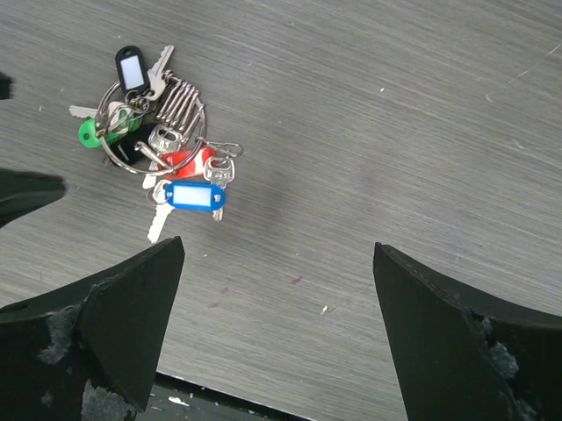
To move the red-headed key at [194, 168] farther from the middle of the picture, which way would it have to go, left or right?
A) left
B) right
A) left
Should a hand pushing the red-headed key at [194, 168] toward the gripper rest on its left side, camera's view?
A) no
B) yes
B) yes
